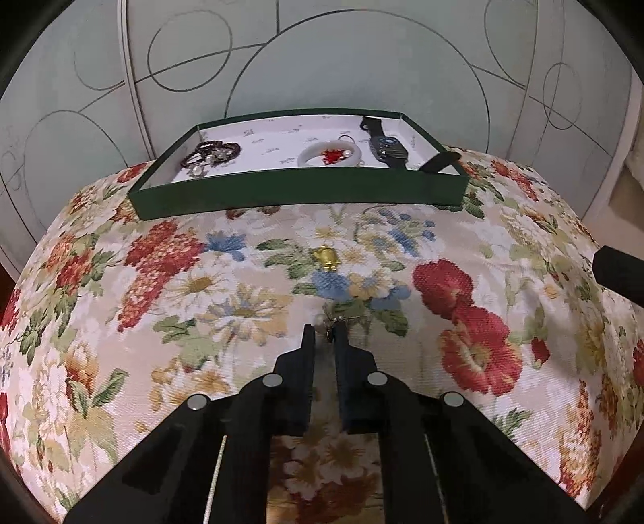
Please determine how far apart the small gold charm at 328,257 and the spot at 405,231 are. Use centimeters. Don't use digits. Seven centimetres
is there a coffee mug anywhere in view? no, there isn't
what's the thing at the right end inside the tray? it's a black wristwatch with its strap open.
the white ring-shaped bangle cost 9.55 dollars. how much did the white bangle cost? 9.55 dollars
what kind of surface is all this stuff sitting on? a floral-patterned cloth
